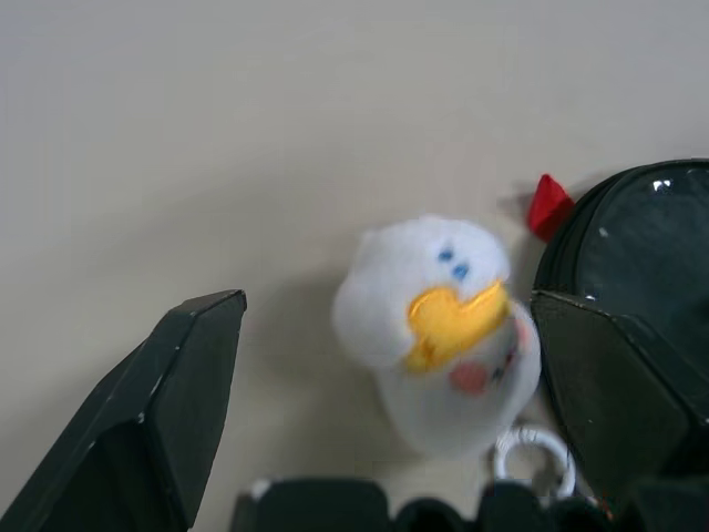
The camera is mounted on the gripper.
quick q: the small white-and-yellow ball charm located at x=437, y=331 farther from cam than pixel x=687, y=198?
No.
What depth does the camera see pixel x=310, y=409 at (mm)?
122 mm.
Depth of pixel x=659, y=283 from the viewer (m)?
0.160 m.
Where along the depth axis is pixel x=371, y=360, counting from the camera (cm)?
11.7 cm.
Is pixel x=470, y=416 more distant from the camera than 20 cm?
No.
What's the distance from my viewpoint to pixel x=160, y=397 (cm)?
6.1 cm.
